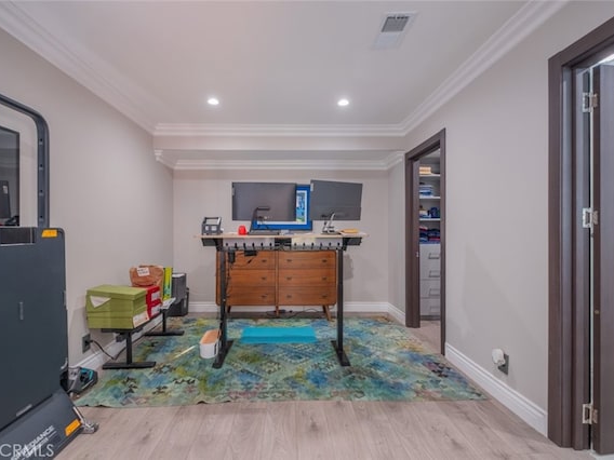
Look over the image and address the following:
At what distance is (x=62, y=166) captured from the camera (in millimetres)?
2051

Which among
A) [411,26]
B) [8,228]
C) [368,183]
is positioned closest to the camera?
[8,228]

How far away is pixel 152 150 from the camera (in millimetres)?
3409

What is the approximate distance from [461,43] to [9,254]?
3.18m

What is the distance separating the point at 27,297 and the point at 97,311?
86 cm

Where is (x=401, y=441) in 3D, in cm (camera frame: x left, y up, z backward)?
(-58, -130, -164)

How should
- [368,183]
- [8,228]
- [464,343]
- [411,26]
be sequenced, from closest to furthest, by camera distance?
[8,228] < [411,26] < [464,343] < [368,183]

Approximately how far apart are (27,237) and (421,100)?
3.44 m

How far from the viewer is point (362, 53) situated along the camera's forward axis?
2038 millimetres

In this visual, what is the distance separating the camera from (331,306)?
3991 mm

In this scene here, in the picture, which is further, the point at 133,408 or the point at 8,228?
the point at 133,408

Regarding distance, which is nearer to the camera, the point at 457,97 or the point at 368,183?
the point at 457,97

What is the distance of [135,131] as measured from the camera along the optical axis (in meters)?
3.01

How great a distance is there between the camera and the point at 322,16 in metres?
1.68

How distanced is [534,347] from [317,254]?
97.9 inches

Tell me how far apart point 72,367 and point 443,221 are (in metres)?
3.55

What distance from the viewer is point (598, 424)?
153 cm

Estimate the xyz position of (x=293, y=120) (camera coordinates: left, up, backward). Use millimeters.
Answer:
(172, 1349, -3246)

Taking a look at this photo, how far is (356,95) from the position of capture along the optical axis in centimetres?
267

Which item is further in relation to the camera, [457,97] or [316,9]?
[457,97]

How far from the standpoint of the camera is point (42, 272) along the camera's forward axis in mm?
1557

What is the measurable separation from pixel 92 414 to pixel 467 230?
3239mm

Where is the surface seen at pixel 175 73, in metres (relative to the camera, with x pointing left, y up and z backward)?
(1.15, 1.37, -2.29)
